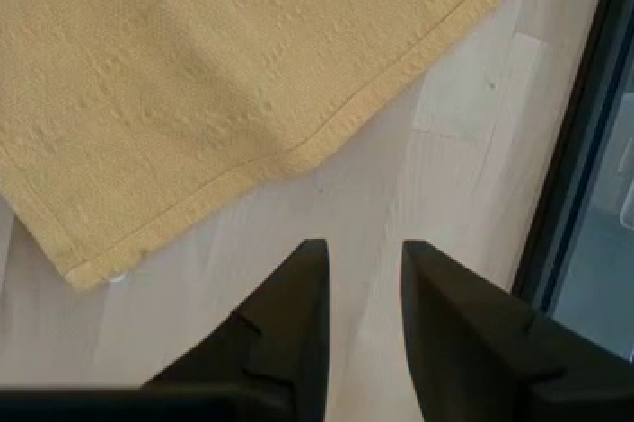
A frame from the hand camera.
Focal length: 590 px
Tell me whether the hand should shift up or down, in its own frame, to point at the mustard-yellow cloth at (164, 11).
Up
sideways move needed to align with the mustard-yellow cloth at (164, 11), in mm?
Left by 72mm
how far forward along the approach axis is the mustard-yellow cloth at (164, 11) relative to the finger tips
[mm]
162mm
